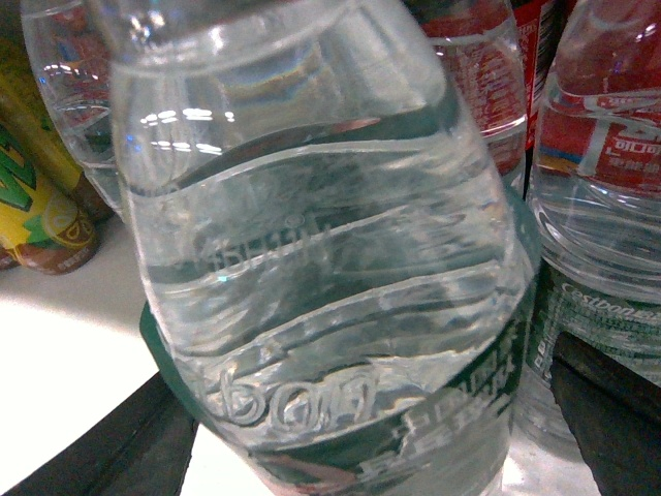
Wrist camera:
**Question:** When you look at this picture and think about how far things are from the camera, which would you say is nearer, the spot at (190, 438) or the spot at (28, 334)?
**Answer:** The spot at (190, 438).

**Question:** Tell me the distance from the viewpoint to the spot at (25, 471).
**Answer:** Roughly 23.9 centimeters.

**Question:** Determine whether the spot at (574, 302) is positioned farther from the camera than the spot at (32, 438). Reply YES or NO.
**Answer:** NO.

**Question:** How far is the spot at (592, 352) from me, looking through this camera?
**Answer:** Roughly 8.7 centimeters.

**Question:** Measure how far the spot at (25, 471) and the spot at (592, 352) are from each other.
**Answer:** Roughly 29.9 centimeters.

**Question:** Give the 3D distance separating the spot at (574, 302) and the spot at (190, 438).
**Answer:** Roughly 10.6 centimeters.

